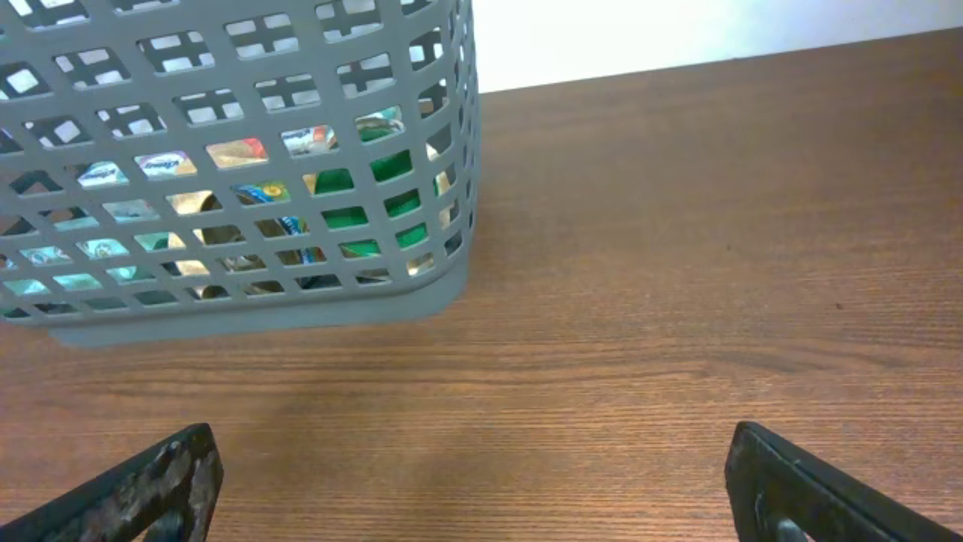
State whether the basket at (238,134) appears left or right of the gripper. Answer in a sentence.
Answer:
To grasp the basket at (238,134), the jaws have to slide left.
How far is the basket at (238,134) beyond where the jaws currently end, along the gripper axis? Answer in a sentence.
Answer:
Along where the gripper points, the separation between its tips and the basket at (238,134) is 0.150 m.
